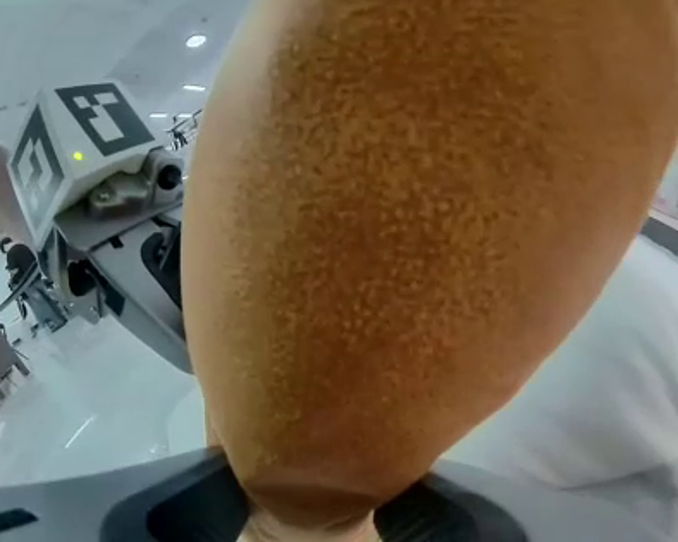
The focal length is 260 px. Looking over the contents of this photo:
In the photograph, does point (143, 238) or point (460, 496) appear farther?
point (143, 238)

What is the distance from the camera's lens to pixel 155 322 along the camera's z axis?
0.381 ft

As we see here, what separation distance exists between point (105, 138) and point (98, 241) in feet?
0.194

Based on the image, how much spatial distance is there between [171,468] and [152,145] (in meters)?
0.177

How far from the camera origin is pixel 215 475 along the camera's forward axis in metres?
0.055

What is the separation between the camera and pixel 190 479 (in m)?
0.049

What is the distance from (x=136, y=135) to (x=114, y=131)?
1.5cm

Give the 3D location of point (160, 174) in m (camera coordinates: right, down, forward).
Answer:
(-0.113, -0.067, 0.147)

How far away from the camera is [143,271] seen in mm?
124

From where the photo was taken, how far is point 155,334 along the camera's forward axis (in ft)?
0.390

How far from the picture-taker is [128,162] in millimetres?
121

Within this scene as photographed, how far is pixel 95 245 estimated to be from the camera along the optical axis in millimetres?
107

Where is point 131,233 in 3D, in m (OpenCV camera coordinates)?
(-0.121, -0.027, 0.129)

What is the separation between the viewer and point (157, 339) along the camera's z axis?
12.0 centimetres

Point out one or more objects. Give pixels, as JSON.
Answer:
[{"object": "cushion", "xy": [443, 215]}]

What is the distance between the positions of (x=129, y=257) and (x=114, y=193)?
0.133 feet
